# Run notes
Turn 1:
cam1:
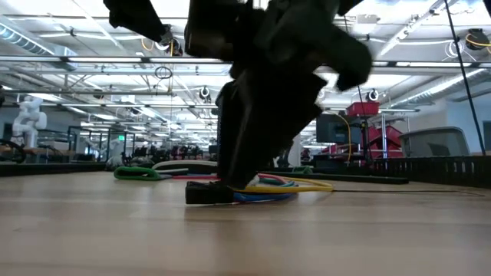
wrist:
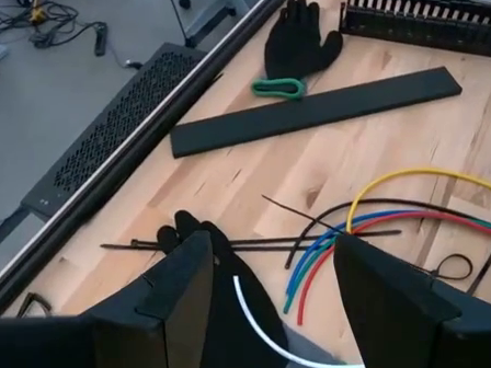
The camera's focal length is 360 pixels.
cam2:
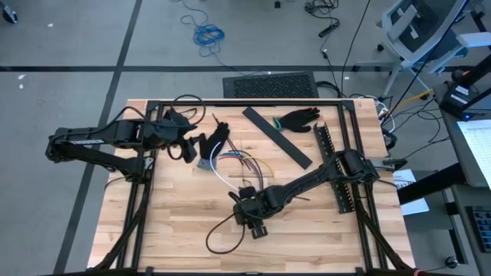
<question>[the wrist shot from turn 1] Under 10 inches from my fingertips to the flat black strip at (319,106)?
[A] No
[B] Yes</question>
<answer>A</answer>
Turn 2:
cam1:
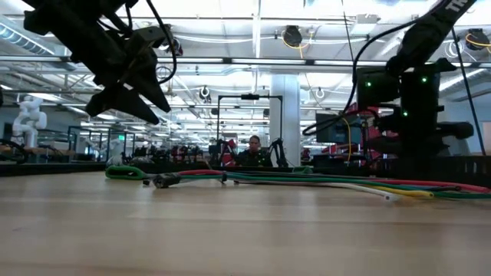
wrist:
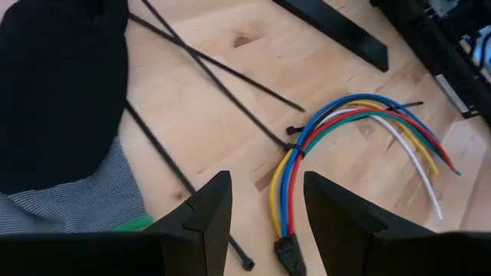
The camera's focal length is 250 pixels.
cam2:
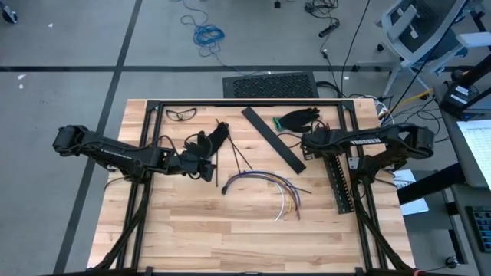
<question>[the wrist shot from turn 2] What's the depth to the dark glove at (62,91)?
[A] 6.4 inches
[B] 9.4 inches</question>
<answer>A</answer>
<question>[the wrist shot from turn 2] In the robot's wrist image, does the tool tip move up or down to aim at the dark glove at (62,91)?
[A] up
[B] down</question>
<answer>A</answer>
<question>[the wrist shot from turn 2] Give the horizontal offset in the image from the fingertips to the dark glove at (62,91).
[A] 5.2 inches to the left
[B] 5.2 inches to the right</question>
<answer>A</answer>
